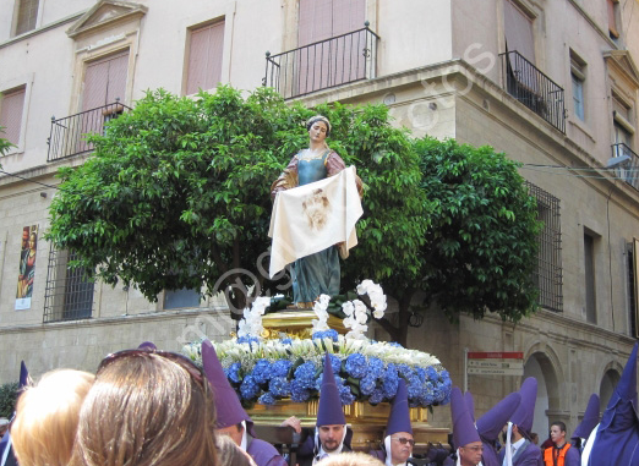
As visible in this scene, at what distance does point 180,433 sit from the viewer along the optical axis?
1.58m

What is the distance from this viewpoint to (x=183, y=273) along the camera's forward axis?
12.7 metres

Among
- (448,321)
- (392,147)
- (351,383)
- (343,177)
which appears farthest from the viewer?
(448,321)

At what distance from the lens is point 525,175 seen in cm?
1656

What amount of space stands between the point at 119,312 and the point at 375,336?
6.97 m

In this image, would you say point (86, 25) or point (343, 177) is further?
point (86, 25)

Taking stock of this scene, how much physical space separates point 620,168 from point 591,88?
2.25 metres

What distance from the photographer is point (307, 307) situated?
7.19 m

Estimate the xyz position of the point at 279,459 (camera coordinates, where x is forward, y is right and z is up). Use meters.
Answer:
(3.86, -0.19, -1.10)

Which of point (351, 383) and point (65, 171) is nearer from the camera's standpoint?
point (351, 383)

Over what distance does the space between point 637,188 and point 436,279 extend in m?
11.2

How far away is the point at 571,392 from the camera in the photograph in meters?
17.6

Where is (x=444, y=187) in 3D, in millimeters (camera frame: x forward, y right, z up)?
(13170, 2100, 758)

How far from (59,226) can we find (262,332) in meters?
6.17

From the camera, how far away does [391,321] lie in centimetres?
1410

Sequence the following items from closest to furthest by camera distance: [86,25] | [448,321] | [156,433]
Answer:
[156,433], [448,321], [86,25]

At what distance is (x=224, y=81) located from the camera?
17525mm

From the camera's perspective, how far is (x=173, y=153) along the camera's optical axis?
11.4m

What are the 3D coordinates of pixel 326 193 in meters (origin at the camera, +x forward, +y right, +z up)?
(7.11, 0.06, 0.35)

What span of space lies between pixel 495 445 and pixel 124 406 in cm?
660

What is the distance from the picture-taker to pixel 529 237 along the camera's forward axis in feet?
44.3

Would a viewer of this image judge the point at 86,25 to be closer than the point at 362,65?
No

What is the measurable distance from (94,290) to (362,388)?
13882mm
